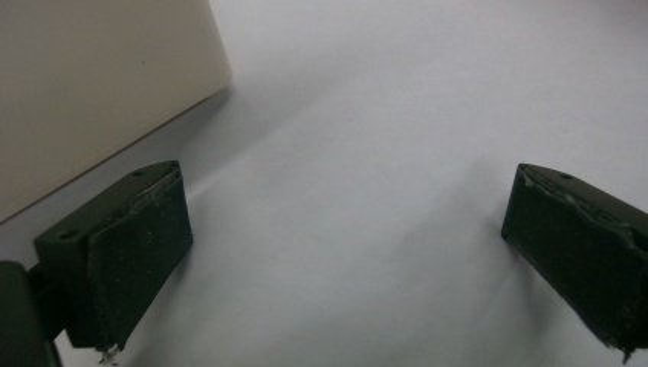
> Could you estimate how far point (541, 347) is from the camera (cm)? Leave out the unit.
8
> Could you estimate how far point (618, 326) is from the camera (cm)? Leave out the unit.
6
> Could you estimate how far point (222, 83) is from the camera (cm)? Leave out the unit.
11
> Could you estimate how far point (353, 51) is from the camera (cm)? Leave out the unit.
13
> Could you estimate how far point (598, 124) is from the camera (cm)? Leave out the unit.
12
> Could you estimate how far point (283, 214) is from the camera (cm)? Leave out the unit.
10
